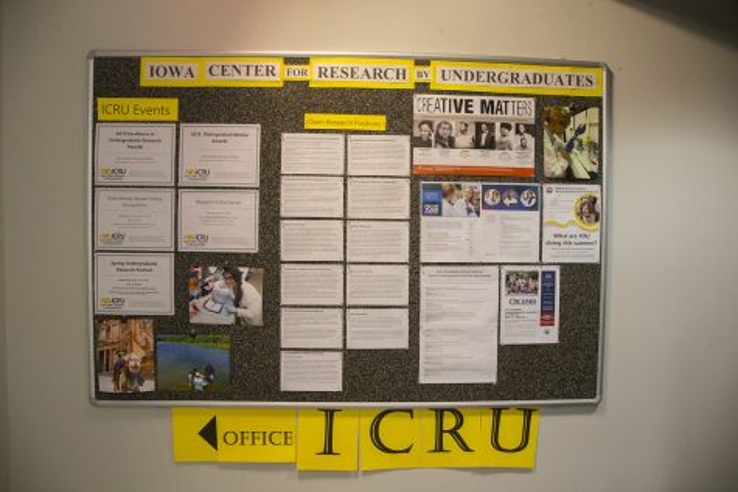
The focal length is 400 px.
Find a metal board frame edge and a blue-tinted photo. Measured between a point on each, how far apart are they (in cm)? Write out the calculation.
Metal board frame edge: pixel (356, 55), depth: about 141.8 cm
Blue-tinted photo: pixel (193, 363), depth: about 142.1 cm
Gap across the image: about 123.1 cm
Depth gap = 142.1 - 141.8 = 0.3 cm
Straight-line distance = sqrt(gap across the image^2 + depth gap^2) = sqrt(123.1^2 + 0.3^2) = 123.1 cm
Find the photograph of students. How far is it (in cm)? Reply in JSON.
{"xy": [227, 298], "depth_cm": 141.5}
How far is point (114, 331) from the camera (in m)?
1.418
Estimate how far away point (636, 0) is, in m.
1.469
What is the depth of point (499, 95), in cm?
144.8
